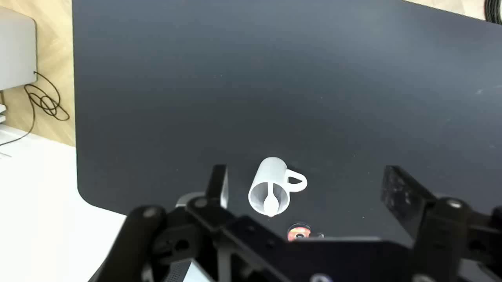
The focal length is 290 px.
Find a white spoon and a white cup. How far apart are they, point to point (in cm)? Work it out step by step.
White spoon: pixel (271, 203), depth ≈ 61.6 cm
White cup: pixel (272, 175), depth ≈ 59.9 cm
Gap in the image plane ≈ 6.1 cm
Depth gap = 61.6 - 59.9 = 1.7 cm
Distance = √(gap in the image plane² + depth gap²) = √(6.1² + 1.7²) = 6.3 cm
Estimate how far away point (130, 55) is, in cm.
65.7
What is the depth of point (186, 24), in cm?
61.2
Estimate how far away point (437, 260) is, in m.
0.08
